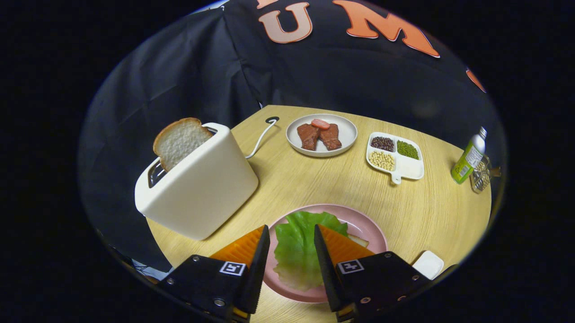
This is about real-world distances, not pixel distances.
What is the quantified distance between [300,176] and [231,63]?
0.974m

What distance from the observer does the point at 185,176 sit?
0.533 feet

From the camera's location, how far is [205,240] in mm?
241

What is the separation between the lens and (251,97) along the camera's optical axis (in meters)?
0.899

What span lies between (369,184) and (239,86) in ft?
3.273

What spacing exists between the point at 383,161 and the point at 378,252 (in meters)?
0.235

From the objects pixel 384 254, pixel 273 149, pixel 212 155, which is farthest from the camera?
pixel 273 149

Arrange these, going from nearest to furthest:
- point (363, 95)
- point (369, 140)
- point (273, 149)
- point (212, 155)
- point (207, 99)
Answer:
point (212, 155)
point (369, 140)
point (273, 149)
point (363, 95)
point (207, 99)

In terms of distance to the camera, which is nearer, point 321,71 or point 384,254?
point 384,254

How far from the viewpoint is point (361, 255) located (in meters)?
0.076

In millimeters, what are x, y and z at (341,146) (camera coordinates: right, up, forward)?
(129, 63, 368)

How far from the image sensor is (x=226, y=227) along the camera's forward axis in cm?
26.3

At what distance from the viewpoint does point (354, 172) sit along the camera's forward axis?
31.4 cm

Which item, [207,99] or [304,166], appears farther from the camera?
[207,99]

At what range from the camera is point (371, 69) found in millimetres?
382

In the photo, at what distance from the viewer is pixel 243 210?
0.290 meters

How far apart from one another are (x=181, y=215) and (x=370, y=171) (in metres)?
0.385

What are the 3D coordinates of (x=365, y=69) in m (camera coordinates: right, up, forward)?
(0.291, 0.447, 0.400)

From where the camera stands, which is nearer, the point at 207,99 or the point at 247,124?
the point at 247,124

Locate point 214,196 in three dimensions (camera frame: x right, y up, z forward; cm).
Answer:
(-12.9, -5.5, 22.0)

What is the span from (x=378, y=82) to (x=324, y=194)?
54.2 centimetres

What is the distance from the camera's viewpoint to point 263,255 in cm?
9.1

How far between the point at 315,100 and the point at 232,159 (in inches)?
26.65
